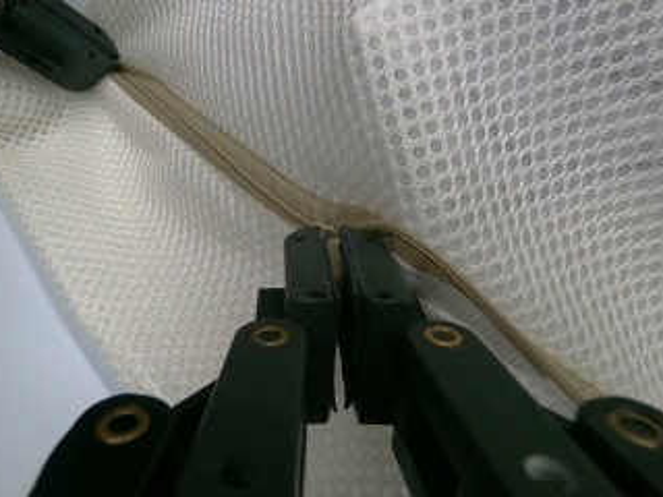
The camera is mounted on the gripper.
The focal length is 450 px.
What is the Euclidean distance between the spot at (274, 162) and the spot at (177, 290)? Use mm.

58mm

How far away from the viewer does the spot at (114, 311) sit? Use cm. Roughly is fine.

The spot at (114, 311) sits about 15cm away.

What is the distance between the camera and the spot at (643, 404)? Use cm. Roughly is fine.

It's roughly 6cm from the lens.

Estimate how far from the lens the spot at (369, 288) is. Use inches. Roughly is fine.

I'd say 3in.

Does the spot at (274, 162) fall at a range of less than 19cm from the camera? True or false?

true

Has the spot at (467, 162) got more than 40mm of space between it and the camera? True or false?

true

